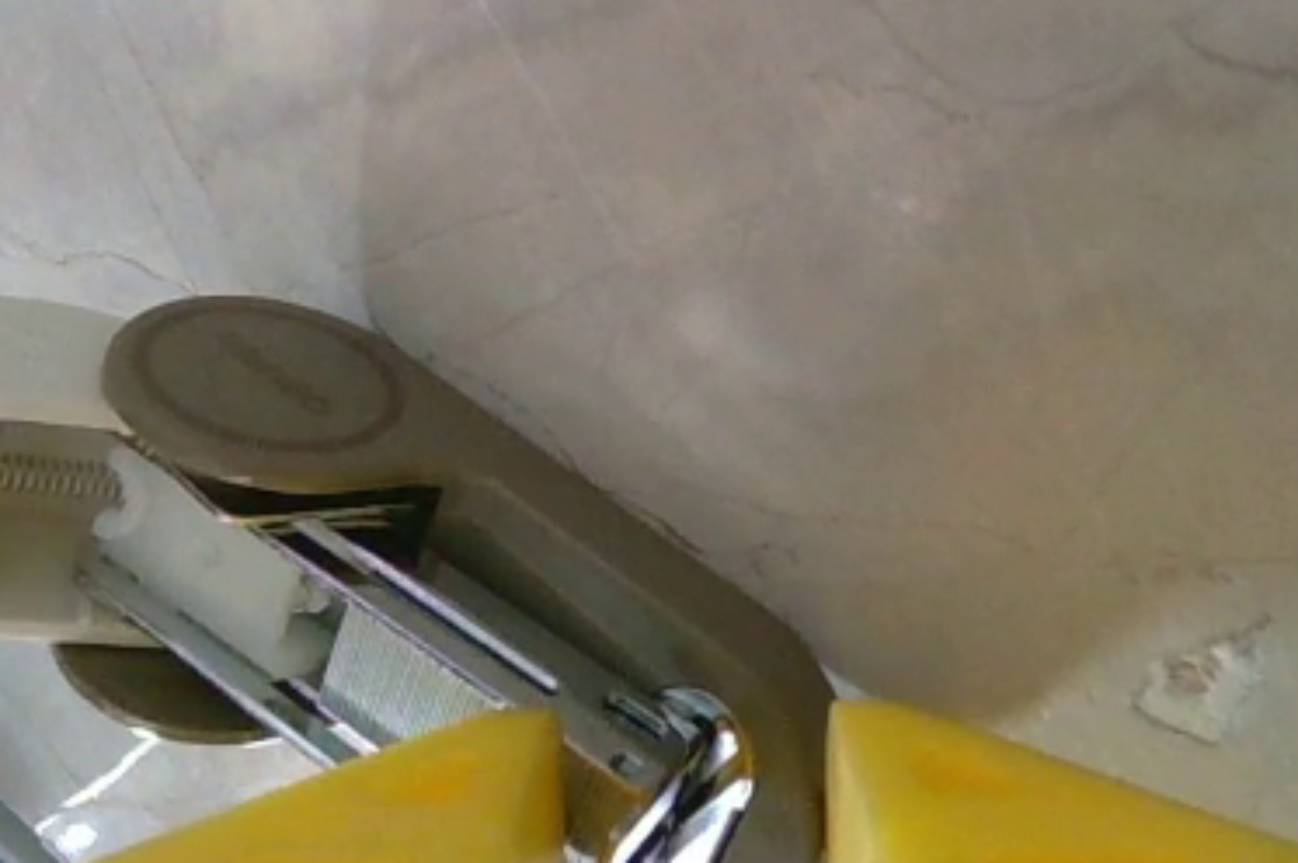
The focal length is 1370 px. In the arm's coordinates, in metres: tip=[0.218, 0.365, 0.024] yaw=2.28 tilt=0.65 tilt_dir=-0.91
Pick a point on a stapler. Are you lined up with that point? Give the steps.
Stapler: at (457, 464)
Spot straight below the gripper: (687, 774)
Offset right in the image: about -0.024 m
Offset up in the image: about 0.014 m
Image right, in the arm's axes = (cos(yaw), sin(yaw)) = (cos(2.28), sin(2.28)) = (-0.651, 0.759)
Image up, in the arm's axes = (-sin(yaw), cos(yaw)) = (-0.759, -0.651)
Move = offset right * image right + offset up * image up = -0.024 * (-0.651, 0.759) + 0.014 * (-0.759, -0.651) = (0.005, -0.027) m
Target = tip + move = (0.218, 0.365) + (0.005, -0.027) = (0.223, 0.338) m
Length of the move = sqrt(0.005^2 + (-0.027)^2) = 0.027 m
Lined up (within 0.02 m)? 0.027 >= 0.02, so no
